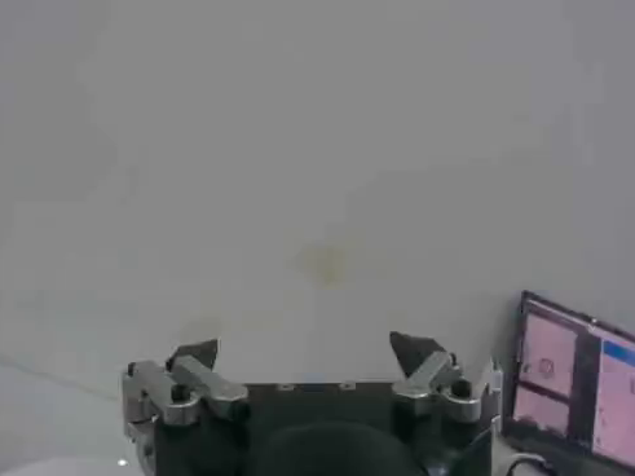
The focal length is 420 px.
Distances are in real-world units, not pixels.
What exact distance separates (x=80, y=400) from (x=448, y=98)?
2.471ft

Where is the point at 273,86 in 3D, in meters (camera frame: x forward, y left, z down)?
(0.673, 0.071, -0.242)

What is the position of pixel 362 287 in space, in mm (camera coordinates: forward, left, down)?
(723, -75, 85)

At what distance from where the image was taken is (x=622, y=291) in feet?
2.729

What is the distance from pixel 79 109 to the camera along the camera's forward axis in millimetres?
623

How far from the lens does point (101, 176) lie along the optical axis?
0.633 meters

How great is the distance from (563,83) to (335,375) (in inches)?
25.61

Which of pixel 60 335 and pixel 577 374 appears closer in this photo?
pixel 60 335

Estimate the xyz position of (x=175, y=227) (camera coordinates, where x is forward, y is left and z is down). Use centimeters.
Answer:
(65.5, 22.6, -1.7)

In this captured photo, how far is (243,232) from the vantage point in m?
0.677

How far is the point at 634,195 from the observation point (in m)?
0.821

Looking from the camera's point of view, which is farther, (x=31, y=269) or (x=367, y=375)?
(x=367, y=375)

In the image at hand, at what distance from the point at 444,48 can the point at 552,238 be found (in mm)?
390

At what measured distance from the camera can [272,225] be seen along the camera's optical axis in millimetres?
685

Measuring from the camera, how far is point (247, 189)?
0.674 metres

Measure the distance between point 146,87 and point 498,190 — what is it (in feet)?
2.018

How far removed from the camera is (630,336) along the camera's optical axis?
829 millimetres

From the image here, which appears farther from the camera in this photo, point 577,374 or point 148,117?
point 577,374

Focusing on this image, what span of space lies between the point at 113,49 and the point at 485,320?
76.9cm

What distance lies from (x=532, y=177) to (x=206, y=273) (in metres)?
0.593

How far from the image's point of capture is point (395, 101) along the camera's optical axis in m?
0.715
